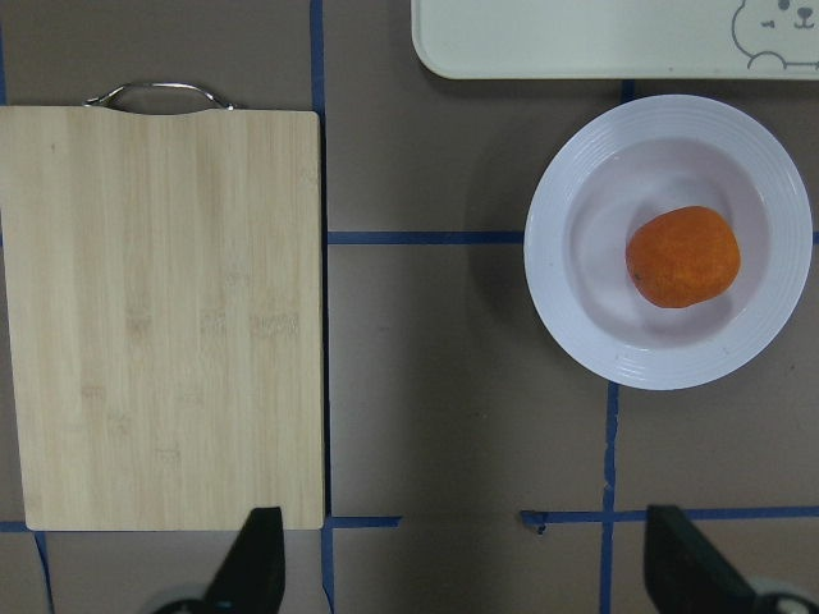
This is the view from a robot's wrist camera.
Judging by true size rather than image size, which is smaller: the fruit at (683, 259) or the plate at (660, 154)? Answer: fruit
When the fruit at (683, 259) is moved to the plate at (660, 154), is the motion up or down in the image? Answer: up
